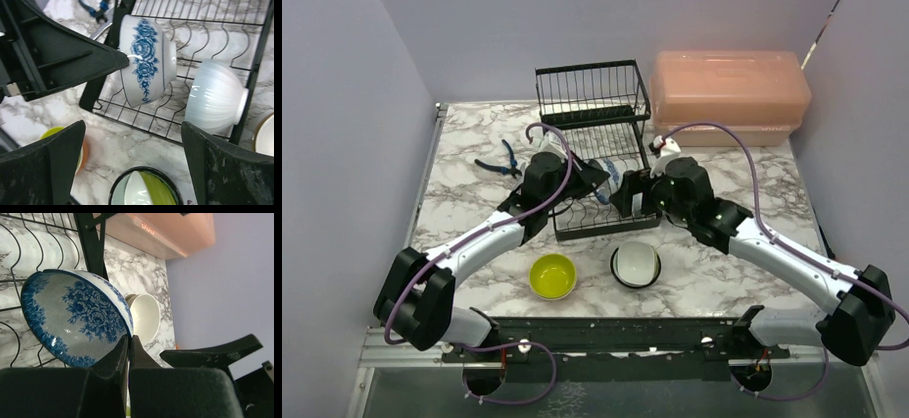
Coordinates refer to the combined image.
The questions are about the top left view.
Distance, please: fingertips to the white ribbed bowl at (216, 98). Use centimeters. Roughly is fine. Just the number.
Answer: 13
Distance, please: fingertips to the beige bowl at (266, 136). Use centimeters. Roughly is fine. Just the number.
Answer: 19
